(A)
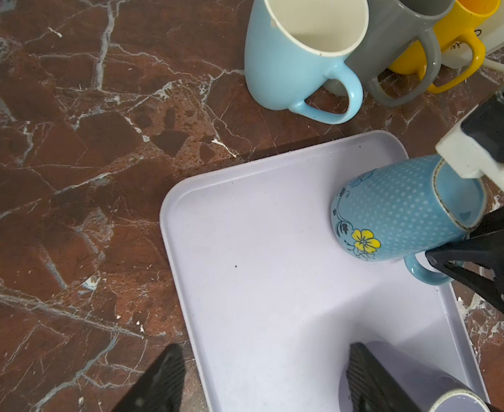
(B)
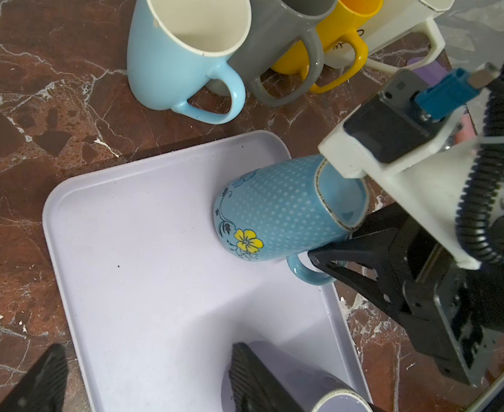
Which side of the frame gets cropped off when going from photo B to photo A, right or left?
right
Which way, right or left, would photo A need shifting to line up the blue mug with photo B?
left
